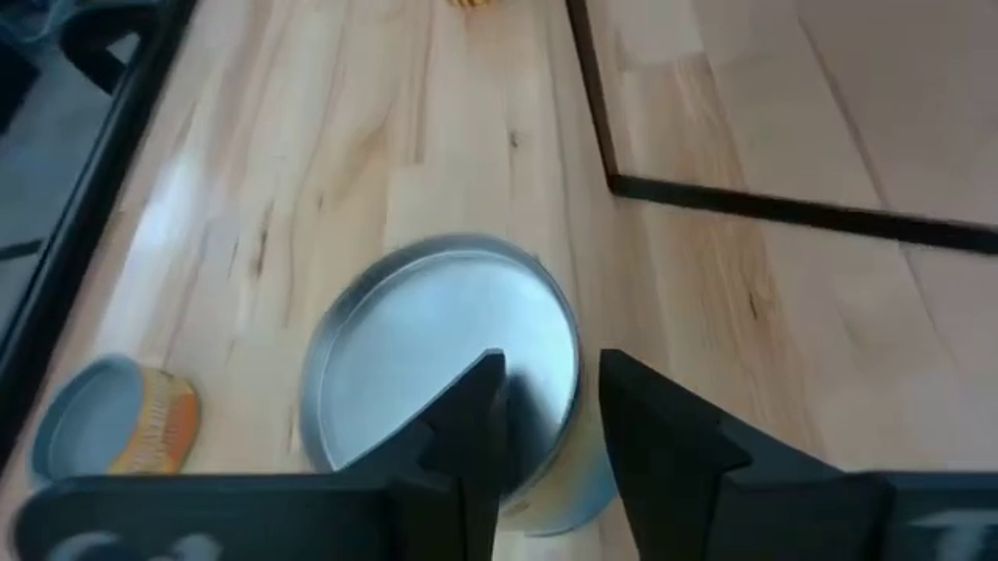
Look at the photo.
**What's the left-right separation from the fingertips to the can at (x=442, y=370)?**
left by 24 mm

